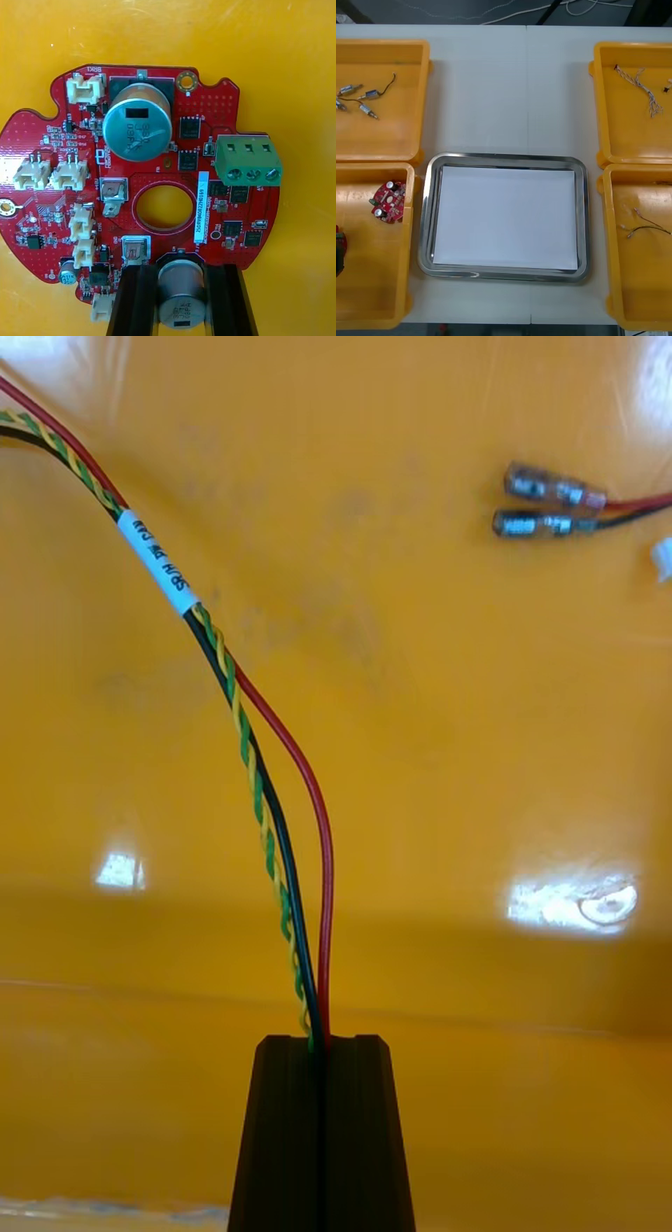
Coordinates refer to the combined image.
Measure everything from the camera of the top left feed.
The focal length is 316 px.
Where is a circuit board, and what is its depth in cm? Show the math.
Pixel: (143, 181)
Edge pixels: (93, 64), (161, 255)
Size in pixels = √((161 - 93)² + (255 - 64)²) = 203 px
True size ≈ 6.8 cm
Depth = focal length · true size / size in pixels = 316 · 6.8 / 203 = 10.6 cm
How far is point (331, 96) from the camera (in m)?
0.097
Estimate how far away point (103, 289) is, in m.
0.114
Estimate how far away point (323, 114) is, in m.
0.099
